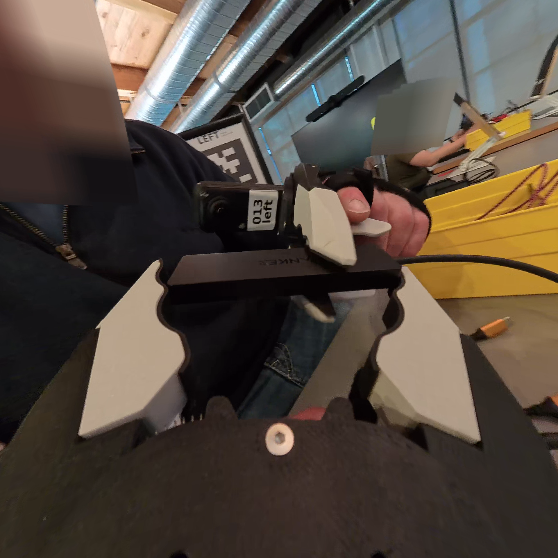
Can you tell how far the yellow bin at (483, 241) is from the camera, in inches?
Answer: 10.1 in
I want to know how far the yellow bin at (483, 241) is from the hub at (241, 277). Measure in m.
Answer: 0.285 m
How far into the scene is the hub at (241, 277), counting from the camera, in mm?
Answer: 107 mm
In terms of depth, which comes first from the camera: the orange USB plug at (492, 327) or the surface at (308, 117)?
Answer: the orange USB plug at (492, 327)
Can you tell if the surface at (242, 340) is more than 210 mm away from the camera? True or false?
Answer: true
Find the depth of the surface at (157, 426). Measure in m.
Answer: 0.062 m
